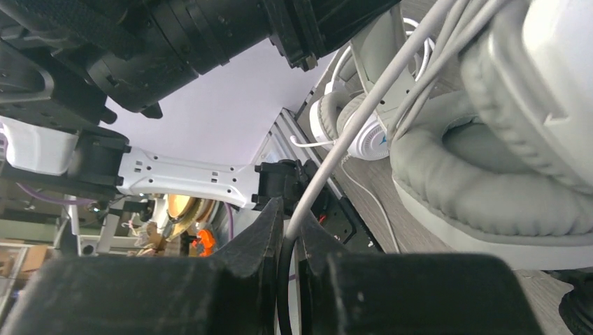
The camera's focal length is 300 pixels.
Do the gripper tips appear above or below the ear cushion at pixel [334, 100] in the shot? below
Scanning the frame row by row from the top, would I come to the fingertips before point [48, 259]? yes
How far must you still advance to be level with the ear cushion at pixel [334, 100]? 11.9 inches
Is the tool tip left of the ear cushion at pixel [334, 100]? yes
